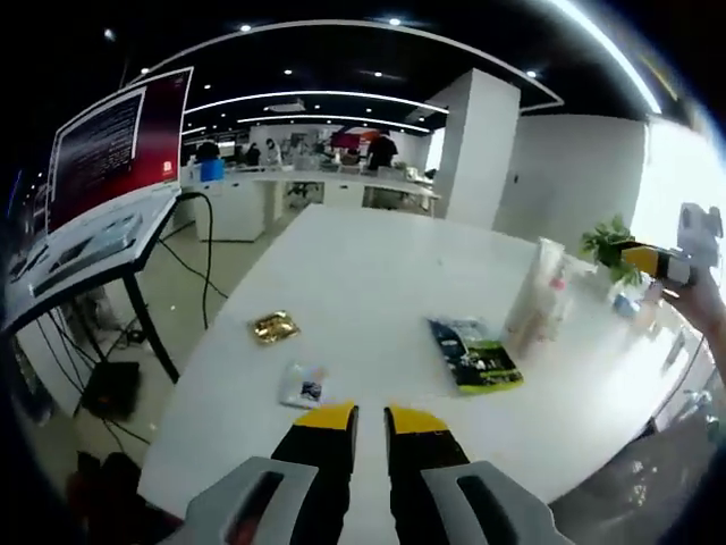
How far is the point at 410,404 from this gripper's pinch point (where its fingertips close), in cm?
15.1

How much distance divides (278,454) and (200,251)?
113.60 inches

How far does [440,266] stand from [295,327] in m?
0.41

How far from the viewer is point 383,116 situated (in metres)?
4.78

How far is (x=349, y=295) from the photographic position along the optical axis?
0.42 metres

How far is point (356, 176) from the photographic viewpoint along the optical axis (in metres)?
2.81

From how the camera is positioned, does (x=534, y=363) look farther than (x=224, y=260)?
No

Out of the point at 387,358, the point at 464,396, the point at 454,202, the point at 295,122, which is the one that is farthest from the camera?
the point at 295,122

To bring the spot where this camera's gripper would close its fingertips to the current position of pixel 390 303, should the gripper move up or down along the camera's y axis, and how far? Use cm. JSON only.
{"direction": "up", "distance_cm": 3.6}

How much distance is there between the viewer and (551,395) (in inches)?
10.35

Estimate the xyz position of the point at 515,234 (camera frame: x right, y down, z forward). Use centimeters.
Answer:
(201.2, -86.5, 288.6)

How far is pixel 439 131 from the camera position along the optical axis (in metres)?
4.64

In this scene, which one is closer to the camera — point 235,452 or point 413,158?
point 235,452

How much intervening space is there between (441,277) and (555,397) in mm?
362

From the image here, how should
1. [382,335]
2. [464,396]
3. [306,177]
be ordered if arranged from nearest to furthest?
[464,396], [382,335], [306,177]

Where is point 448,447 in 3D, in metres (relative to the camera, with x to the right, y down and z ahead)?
(0.025, 0.051, 0.066)

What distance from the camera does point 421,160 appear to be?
5.22 metres

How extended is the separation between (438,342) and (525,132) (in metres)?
3.85

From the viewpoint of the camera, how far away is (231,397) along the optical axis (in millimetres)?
216

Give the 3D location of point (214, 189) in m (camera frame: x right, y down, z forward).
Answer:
(-1.772, -1.194, 2.064)

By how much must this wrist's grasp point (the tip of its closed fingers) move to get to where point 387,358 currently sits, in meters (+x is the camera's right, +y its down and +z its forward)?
(0.021, 0.032, 0.184)

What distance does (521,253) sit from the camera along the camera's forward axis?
2.919 ft

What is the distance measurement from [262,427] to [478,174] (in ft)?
9.75

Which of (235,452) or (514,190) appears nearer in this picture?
(235,452)

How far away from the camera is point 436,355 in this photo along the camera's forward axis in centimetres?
32.2

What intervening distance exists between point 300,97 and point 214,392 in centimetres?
612.2

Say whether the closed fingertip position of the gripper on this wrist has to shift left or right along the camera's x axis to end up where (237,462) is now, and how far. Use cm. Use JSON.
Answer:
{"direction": "left", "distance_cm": 12.3}
